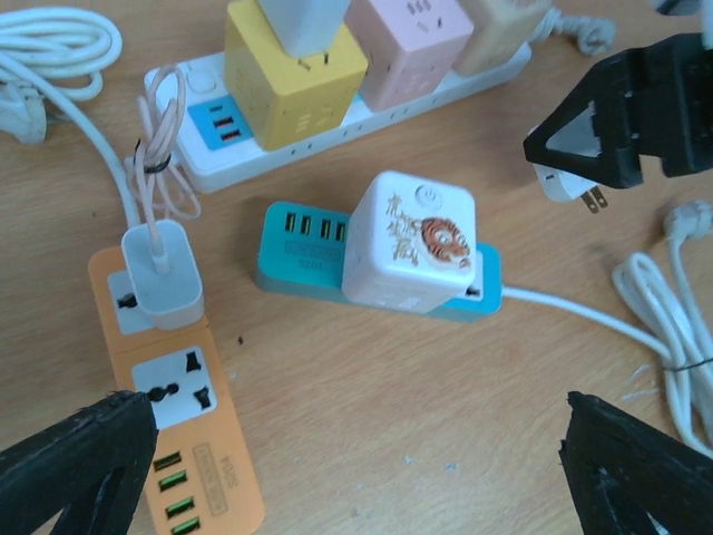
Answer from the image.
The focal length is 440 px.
(1) A tight bounding box around the block at <409, 251> must grow to also include the yellow cube at <291, 99>. Which side edge has to be pushed outward, the right or left one?
Solution: left
(2) Which is horizontally closer to the image's left edge, the yellow cube at <291, 99> or the block at <409, 251>?
Solution: the yellow cube
(3) Viewing this photo on a small screen that starts at the top and scrolls down, which of the pink cube at <412, 41> or the block at <409, 251> comes into view first?
Solution: the pink cube
